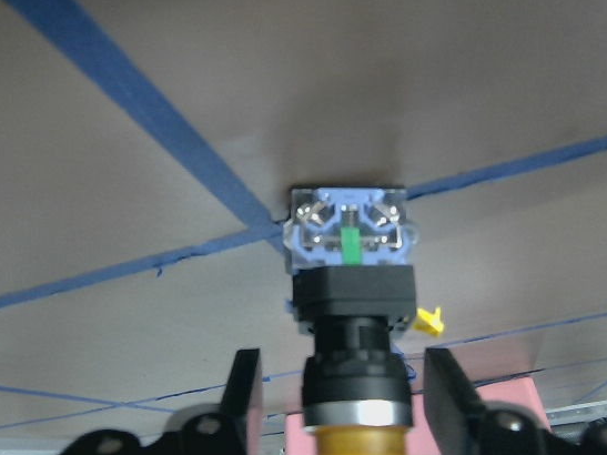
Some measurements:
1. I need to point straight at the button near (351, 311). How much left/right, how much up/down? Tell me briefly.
Move the gripper 0.1cm to the right and 2.6cm up.
